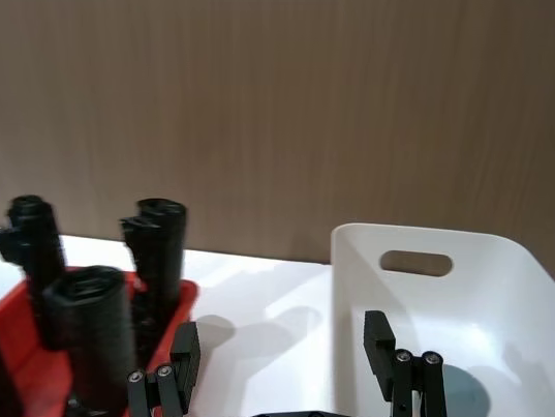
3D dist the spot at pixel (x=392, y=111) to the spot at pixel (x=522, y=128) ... 15 cm.
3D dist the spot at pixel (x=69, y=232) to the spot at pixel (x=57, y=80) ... 23 cm.
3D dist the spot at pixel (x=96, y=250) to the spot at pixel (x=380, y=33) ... 48 cm.
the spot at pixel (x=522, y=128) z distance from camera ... 46 cm.
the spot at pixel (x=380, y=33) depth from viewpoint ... 44 cm.
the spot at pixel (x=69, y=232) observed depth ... 62 cm.
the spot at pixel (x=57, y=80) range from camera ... 51 cm.
